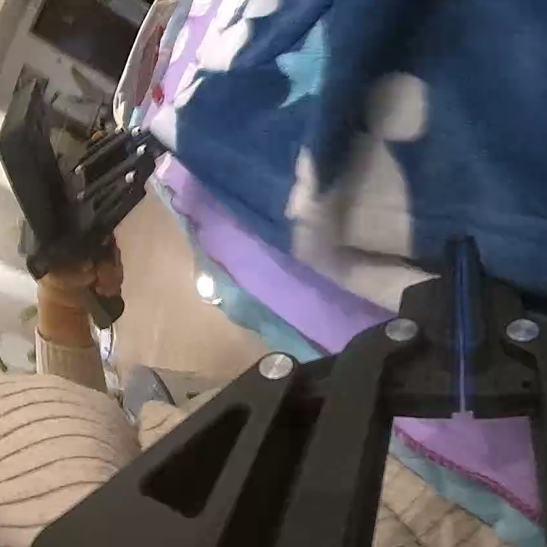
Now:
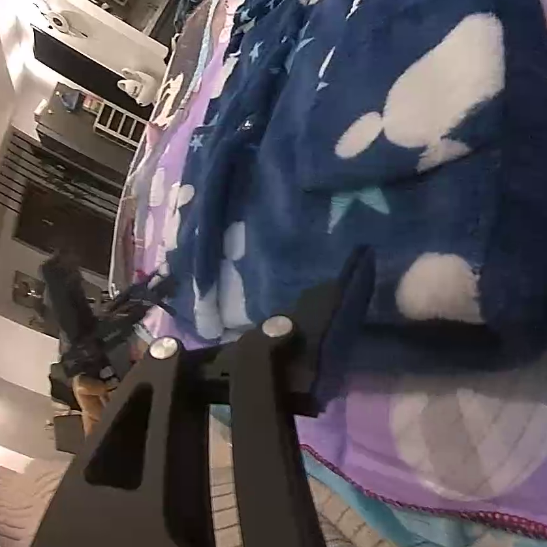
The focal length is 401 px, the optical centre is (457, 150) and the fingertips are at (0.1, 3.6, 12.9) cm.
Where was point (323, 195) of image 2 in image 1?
out of view
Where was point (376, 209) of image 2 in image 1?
out of view
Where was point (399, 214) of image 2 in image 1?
out of view
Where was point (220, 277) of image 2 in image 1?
[350, 162]
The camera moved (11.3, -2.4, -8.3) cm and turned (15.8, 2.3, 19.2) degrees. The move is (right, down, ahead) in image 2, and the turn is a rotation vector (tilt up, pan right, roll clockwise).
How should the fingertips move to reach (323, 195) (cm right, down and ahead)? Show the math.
Match in image 1: out of view, so can't triangulate
Depth by eye ~ 17.9 cm
Right of the camera ~ -6.2 cm
Down from the camera ~ 2.1 cm
From the fingertips = (right, down, depth) - fingertips = (-6.2, 2.1, 17.9) - (0.1, 3.6, 12.9) = (-6.3, -1.5, 5.0) cm
Would closing now pinch that exact spot? no
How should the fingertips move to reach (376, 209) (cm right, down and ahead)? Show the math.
Match in image 1: out of view, so can't triangulate
Depth by eye ~ 15.4 cm
Right of the camera = (x - centre x) * depth / focal length = (376 - 457) * 15.4 / 401 = -3.1 cm
Down from the camera = (y - centre y) * depth / focal length = (209 - 150) * 15.4 / 401 = 2.3 cm
From the fingertips = (right, down, depth) - fingertips = (-3.1, 2.3, 15.4) - (0.1, 3.6, 12.9) = (-3.2, -1.3, 2.5) cm
Would closing now pinch that exact spot? no
